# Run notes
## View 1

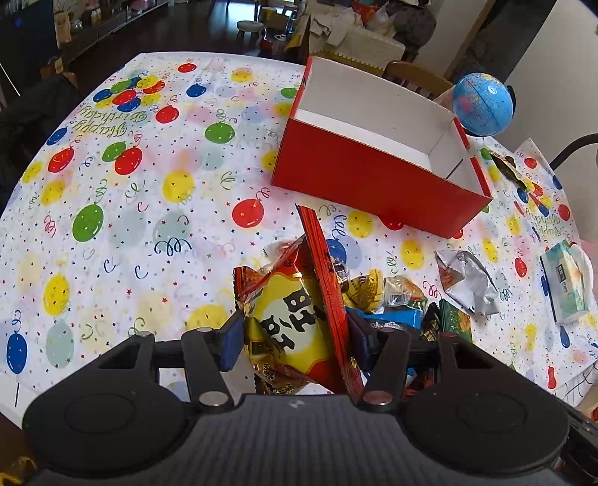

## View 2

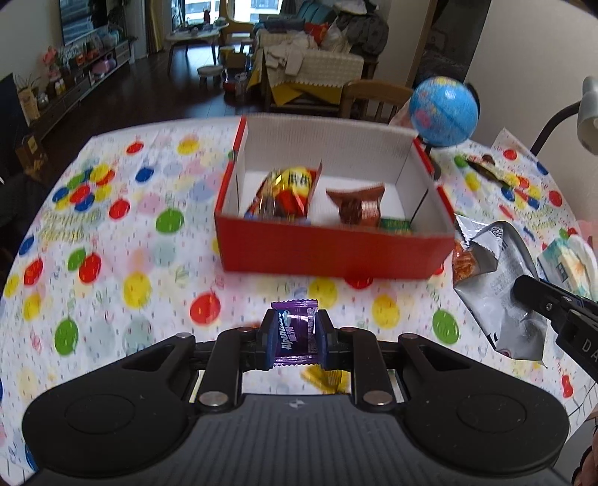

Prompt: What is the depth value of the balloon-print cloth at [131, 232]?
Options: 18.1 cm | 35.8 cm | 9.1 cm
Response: 35.8 cm

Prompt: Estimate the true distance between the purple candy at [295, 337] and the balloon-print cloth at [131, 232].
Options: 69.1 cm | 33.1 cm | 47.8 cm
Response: 33.1 cm

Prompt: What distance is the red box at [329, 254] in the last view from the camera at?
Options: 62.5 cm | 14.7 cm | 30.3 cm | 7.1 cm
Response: 30.3 cm

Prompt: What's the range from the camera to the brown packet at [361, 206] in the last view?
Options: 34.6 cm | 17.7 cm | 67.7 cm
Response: 34.6 cm

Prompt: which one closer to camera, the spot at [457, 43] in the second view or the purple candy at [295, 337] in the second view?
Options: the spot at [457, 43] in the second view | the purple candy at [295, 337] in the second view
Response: the purple candy at [295, 337] in the second view

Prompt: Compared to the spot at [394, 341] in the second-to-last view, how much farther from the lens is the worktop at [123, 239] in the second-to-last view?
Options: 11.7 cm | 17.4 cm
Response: 17.4 cm

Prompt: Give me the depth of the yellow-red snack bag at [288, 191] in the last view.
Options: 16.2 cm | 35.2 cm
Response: 35.2 cm

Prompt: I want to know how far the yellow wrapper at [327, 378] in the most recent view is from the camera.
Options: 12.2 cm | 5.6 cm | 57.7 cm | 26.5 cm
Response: 26.5 cm

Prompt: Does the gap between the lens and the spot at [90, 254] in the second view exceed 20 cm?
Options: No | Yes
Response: Yes

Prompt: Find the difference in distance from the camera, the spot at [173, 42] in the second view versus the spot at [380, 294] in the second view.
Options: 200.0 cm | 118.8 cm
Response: 200.0 cm

